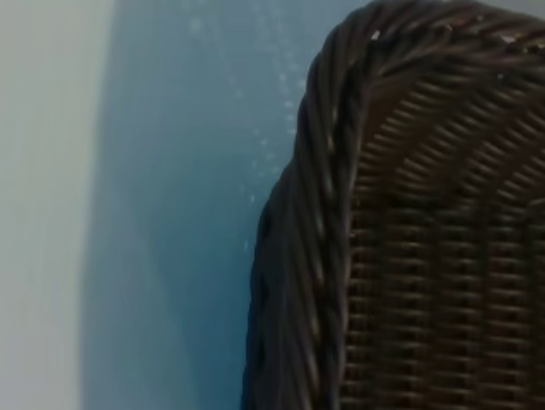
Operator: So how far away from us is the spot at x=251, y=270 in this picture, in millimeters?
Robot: 300 millimeters
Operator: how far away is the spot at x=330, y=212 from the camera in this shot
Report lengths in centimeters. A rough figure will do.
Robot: 22 centimeters
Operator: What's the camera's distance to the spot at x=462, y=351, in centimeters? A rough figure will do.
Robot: 32 centimeters
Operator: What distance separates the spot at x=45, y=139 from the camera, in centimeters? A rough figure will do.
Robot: 28 centimeters
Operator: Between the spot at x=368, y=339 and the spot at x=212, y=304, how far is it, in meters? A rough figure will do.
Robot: 0.05 meters
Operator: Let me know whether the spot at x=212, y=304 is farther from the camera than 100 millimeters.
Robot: yep
